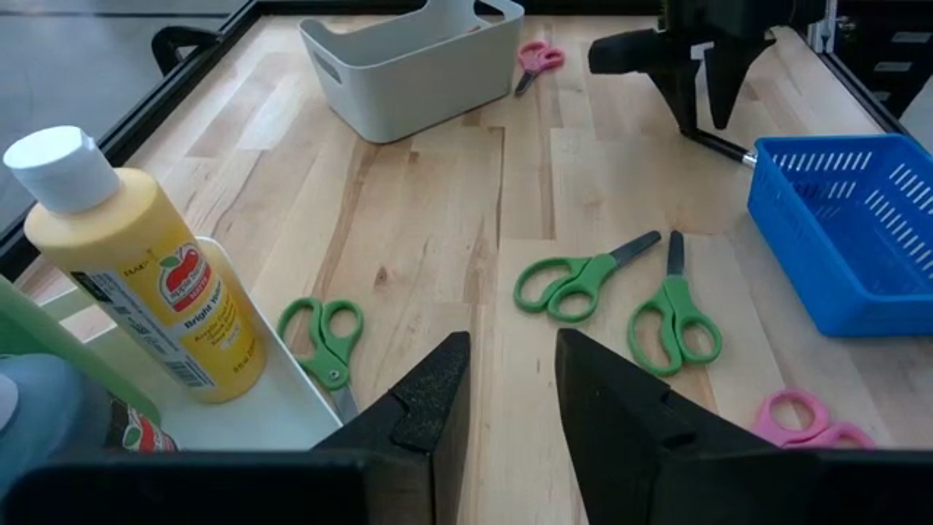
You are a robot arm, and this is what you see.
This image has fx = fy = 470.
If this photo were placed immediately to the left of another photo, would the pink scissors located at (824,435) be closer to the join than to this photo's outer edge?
Yes.
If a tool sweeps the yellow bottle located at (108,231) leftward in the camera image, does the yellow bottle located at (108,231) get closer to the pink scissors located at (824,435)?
No.
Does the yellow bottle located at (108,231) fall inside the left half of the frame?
Yes.
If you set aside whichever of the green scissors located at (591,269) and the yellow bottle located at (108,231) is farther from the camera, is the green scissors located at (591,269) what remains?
No.
